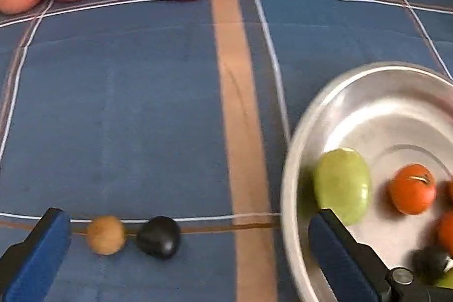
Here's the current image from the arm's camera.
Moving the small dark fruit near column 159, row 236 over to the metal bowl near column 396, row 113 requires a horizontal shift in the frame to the right.
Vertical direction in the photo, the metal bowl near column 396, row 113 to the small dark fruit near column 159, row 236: down.
